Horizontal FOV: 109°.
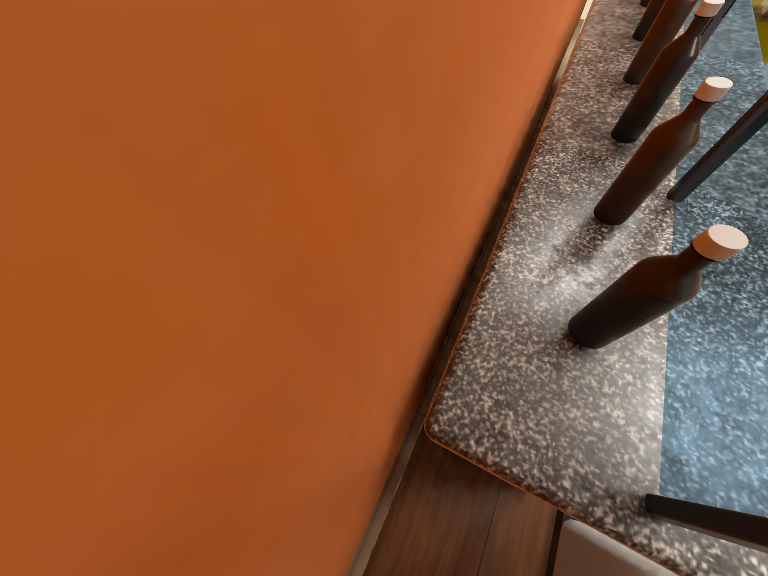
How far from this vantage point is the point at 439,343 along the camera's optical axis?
2.936 feet

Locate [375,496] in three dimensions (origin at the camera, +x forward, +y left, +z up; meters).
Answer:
(0.756, 0.023, -0.569)

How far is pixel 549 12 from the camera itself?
428mm

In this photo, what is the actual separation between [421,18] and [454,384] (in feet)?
1.536

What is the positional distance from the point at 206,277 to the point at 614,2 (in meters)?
1.865

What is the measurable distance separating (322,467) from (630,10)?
1811mm

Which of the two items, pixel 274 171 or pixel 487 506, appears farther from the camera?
pixel 487 506

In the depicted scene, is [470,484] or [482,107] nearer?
[482,107]

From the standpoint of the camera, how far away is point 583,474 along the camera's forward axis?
1.298 feet

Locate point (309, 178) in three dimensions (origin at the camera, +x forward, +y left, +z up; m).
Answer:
(0.080, 0.021, 0.032)

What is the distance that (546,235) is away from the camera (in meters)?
0.605

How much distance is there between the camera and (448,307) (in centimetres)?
70.3

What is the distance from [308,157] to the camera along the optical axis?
0.251 feet

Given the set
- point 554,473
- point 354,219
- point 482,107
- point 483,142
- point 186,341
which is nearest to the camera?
point 186,341

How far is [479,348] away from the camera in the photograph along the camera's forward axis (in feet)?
1.638

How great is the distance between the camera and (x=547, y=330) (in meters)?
0.502

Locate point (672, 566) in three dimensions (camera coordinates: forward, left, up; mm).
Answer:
(347, -362, -349)

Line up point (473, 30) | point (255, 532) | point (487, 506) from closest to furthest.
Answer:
point (255, 532) → point (473, 30) → point (487, 506)

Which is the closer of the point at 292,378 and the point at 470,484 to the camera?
the point at 292,378

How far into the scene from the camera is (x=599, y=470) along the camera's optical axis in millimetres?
396

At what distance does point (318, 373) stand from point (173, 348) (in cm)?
7.9

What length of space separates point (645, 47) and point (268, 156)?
1.219 meters

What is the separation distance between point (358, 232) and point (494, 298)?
1.590 ft
